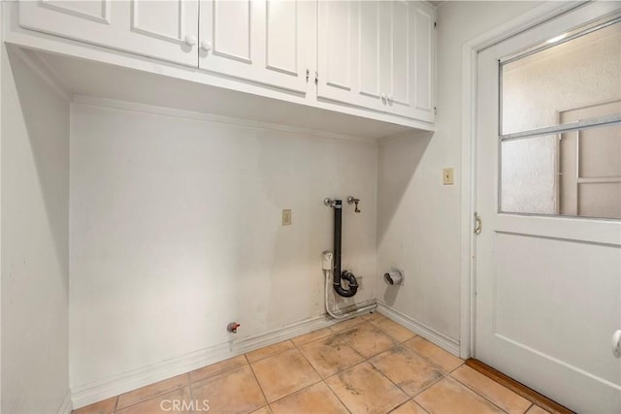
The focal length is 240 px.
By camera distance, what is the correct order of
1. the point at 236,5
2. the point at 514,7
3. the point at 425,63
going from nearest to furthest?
1. the point at 236,5
2. the point at 514,7
3. the point at 425,63

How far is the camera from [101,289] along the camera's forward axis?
4.26 feet

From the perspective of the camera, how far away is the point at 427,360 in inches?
63.3

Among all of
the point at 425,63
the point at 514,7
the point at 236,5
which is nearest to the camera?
the point at 236,5

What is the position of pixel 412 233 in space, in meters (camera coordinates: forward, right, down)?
(1.96, 0.82, 0.21)

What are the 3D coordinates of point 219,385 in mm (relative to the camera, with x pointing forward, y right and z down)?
(1389, -516, 1014)

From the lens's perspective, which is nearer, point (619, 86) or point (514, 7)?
point (619, 86)

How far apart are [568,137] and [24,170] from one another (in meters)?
2.36

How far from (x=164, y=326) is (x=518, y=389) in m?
2.05

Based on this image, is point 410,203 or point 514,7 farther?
point 410,203

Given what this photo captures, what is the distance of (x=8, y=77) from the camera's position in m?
0.78

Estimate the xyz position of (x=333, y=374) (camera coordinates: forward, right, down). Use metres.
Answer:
(1.47, 0.14, 1.01)

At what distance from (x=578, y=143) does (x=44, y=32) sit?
224cm

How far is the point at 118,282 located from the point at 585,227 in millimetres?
2382

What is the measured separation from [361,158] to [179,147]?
1.43 meters

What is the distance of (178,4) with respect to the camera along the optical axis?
971 millimetres

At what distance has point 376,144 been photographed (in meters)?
2.25

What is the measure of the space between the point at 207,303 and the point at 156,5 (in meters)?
1.53

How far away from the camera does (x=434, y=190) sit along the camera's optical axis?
179 centimetres

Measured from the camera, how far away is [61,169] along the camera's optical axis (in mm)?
1144

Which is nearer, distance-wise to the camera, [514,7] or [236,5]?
[236,5]

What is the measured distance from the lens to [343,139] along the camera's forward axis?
206 centimetres

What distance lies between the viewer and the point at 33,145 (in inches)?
36.1
